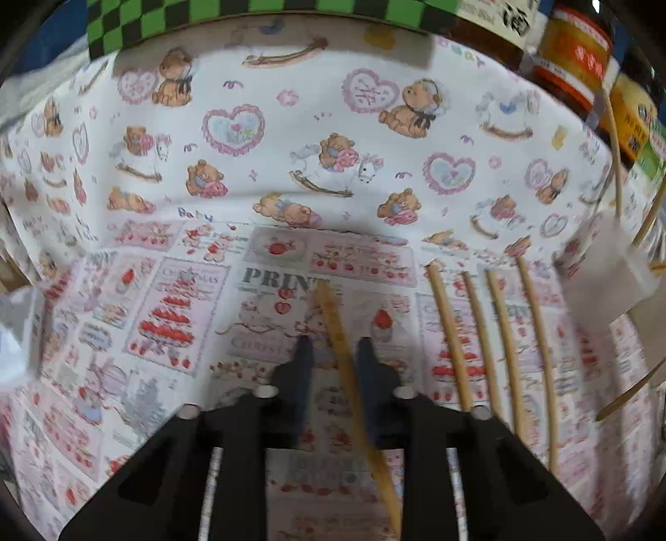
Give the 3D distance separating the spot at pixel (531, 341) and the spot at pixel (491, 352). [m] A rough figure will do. ~0.05 m
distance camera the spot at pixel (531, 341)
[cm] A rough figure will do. ~15 cm
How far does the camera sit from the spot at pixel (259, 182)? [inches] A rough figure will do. ~6 in
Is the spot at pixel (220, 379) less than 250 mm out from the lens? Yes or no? Yes
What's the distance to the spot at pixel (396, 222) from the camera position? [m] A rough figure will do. ~0.18 m
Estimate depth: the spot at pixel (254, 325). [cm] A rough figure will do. ~14 cm
